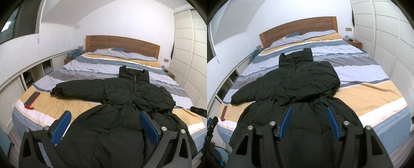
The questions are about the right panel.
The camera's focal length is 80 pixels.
Operator: Quick one: the coat located at <297, 84> or the point at <315, 59>, which is farther out from the camera?
Robot: the point at <315, 59>
Operator: Quick one: the chest located at <310, 77> or the point at <310, 37>, which is farther out from the camera?
Robot: the point at <310, 37>
Operator: Quick one: the point at <279, 30> or the point at <264, 82>, which is farther out from the camera?
Robot: the point at <279, 30>
Operator: Quick one: the point at <358, 134> or the point at <267, 26>, which is farther out from the camera?
Robot: the point at <267, 26>
Operator: So how far away from us is the point at <301, 32> in this picture? No need to be exact.
Robot: about 147 cm
Operator: Say how far the point at <264, 82> is from the coat located at <297, 84>. No need to be exact.
Robot: about 31 cm
Operator: How far is it from the point at <358, 134> over to the point at <279, 30>? No need to be exact.
Robot: about 203 cm
